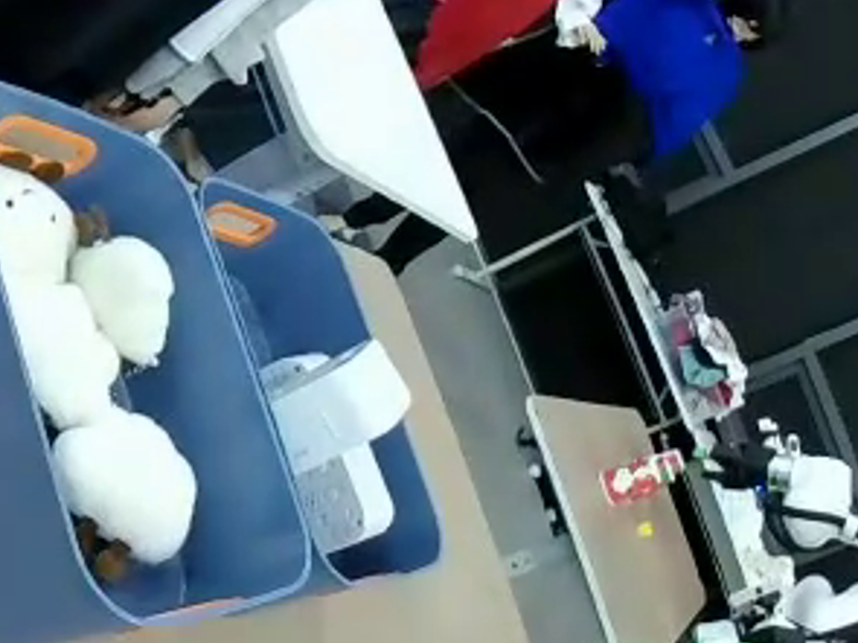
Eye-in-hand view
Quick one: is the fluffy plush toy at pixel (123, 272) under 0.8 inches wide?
no
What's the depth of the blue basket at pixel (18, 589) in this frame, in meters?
0.439
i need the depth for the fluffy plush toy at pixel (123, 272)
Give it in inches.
23.2
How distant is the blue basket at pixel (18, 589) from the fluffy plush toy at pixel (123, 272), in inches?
8.5
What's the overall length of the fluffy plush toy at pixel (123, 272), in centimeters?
6.9
